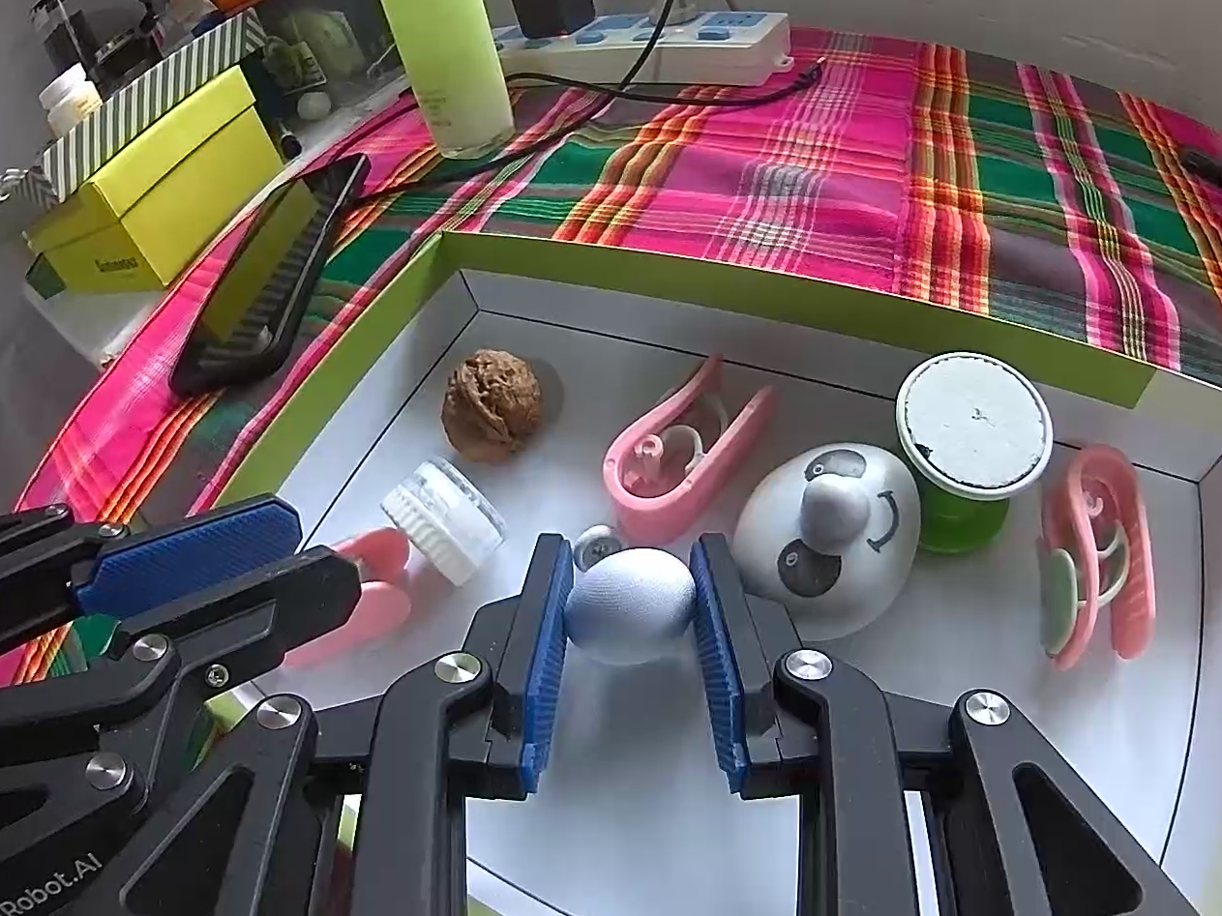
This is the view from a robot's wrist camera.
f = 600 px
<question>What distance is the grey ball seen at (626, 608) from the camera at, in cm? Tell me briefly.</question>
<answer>The z-distance from the camera to the grey ball seen at (626, 608) is 10.2 centimetres.</answer>
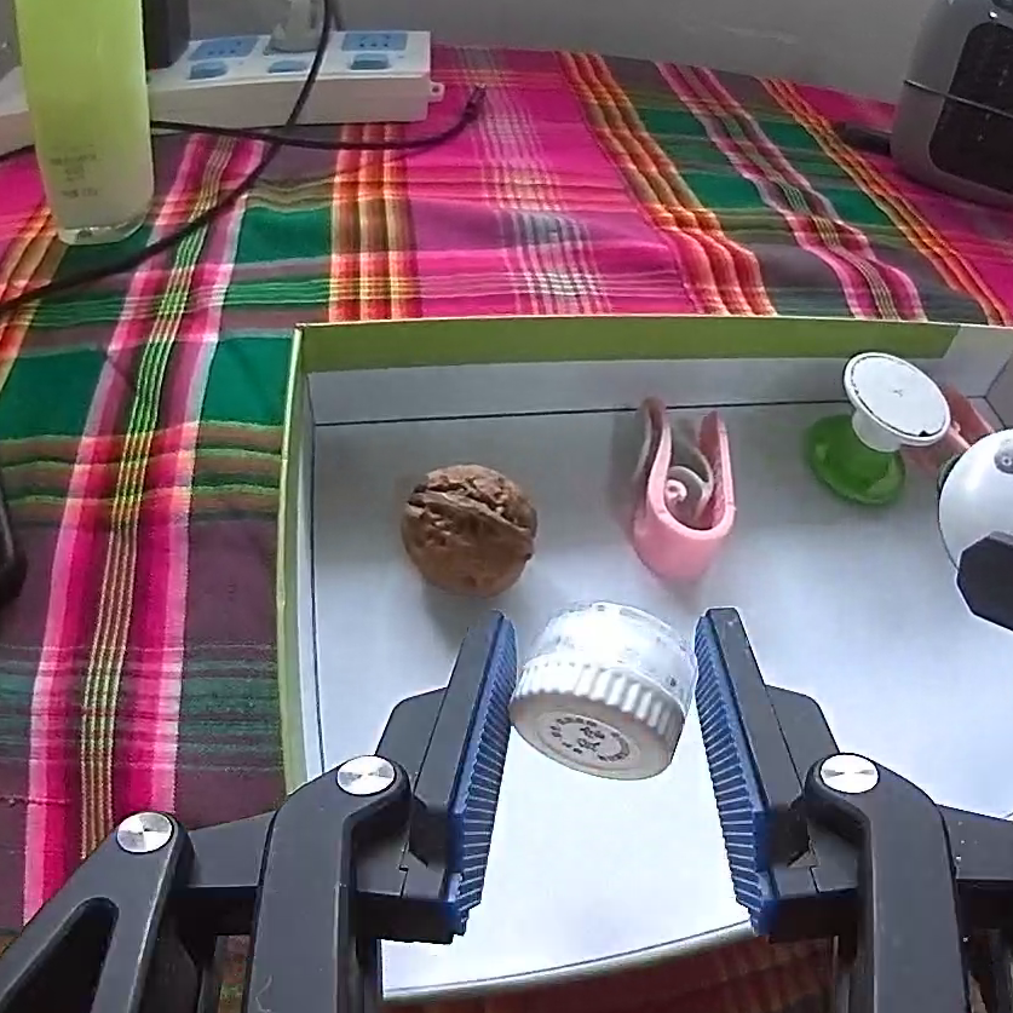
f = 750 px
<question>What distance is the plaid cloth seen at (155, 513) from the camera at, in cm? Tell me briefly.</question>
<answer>The z-distance from the camera to the plaid cloth seen at (155, 513) is 16.5 centimetres.</answer>
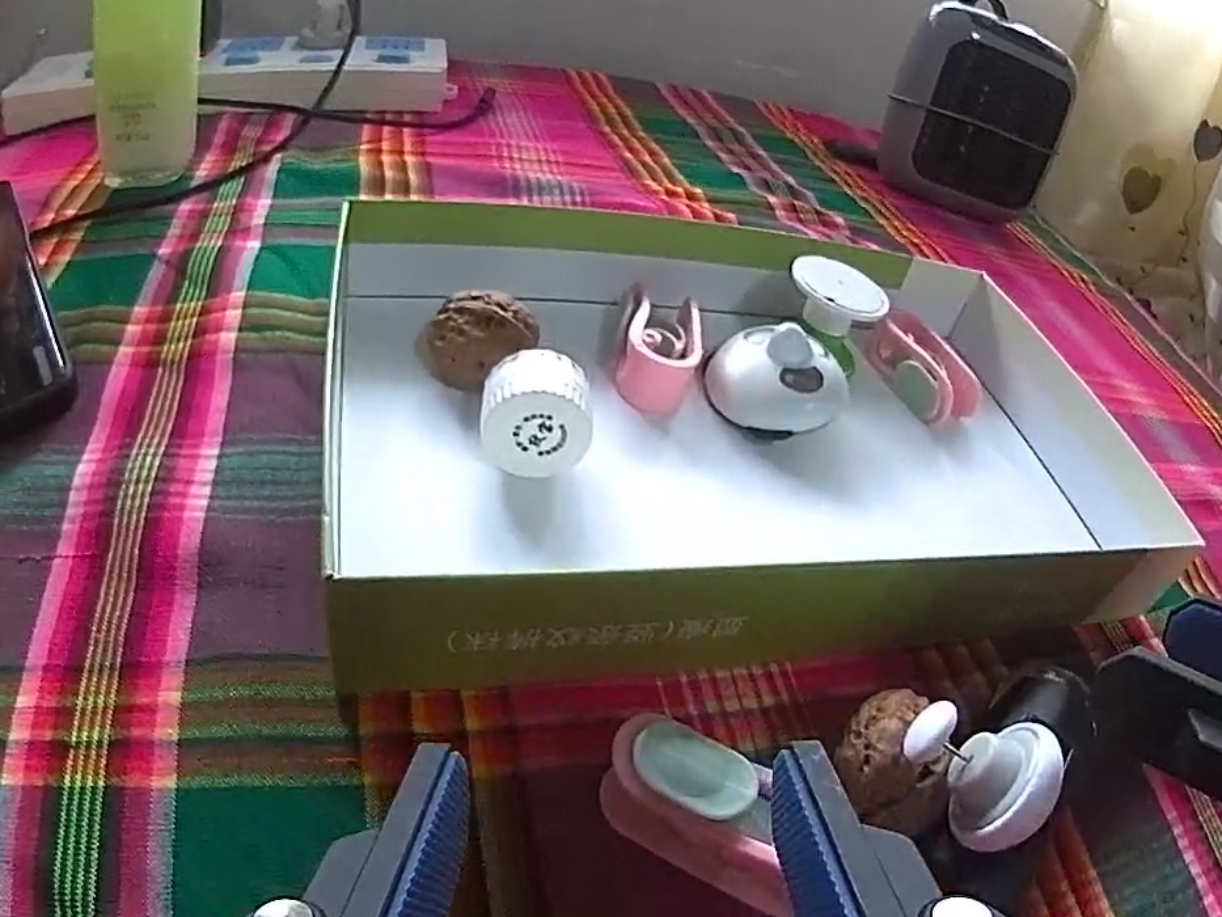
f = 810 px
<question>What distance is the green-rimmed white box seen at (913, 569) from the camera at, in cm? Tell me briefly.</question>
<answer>The z-distance from the camera to the green-rimmed white box seen at (913, 569) is 16.0 centimetres.</answer>
